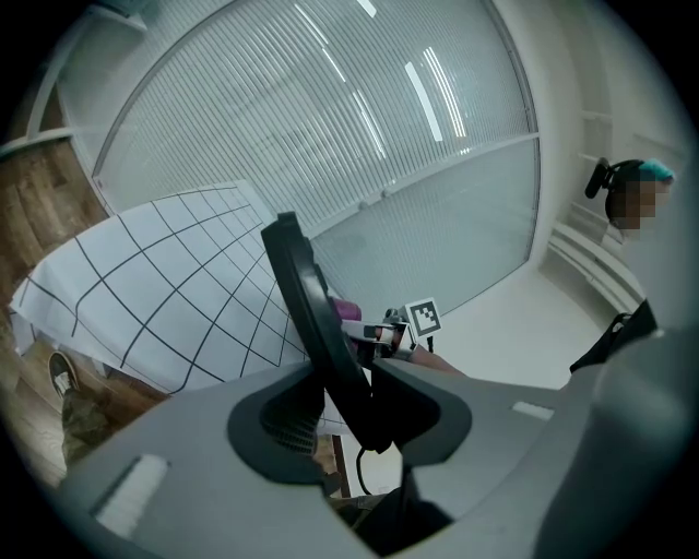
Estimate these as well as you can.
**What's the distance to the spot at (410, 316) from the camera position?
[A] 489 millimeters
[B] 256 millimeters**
B

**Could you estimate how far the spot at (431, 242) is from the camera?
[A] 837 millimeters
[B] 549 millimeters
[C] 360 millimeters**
A

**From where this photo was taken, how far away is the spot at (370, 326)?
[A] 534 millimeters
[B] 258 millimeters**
B

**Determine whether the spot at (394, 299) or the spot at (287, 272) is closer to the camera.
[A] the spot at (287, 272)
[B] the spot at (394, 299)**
A

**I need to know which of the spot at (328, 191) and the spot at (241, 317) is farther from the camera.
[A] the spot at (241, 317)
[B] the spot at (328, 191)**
B

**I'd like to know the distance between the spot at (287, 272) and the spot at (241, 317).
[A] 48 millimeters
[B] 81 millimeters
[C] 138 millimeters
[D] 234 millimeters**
D

